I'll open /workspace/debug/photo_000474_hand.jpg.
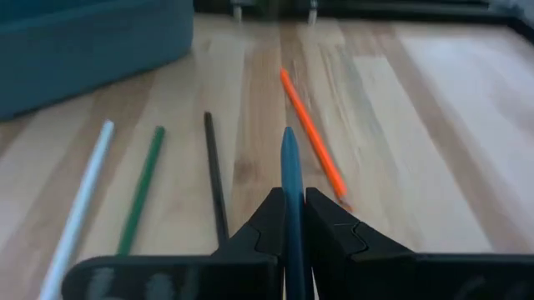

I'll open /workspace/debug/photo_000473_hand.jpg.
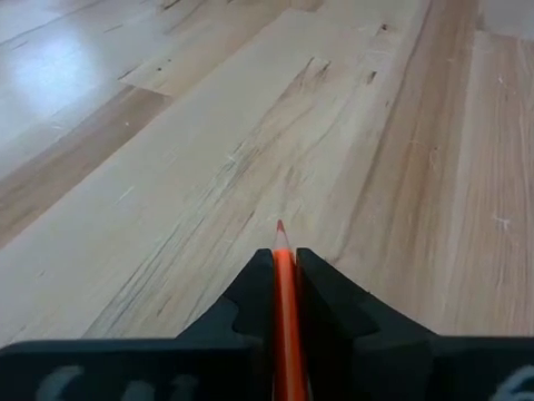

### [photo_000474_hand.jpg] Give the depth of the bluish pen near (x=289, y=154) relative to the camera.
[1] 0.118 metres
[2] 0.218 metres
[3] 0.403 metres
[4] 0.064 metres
1

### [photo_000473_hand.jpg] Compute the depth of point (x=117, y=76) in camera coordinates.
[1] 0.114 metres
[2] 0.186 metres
2

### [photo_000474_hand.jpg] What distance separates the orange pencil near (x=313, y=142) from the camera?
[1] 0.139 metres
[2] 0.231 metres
2

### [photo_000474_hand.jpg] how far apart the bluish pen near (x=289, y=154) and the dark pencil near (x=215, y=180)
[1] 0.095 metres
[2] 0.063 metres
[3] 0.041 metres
1

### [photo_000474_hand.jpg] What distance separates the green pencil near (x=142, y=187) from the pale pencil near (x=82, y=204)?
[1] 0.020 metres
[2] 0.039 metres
2

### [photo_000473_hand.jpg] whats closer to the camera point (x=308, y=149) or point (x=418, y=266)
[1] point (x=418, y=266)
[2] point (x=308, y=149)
1

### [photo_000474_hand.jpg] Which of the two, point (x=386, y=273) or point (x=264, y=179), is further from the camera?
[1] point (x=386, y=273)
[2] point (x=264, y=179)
2

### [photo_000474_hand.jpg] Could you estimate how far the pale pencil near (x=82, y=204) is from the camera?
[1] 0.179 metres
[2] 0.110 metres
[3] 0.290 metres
1

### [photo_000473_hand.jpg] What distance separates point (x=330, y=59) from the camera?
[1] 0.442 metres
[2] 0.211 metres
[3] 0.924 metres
2

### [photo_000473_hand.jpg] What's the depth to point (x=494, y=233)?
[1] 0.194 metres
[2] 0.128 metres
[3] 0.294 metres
2

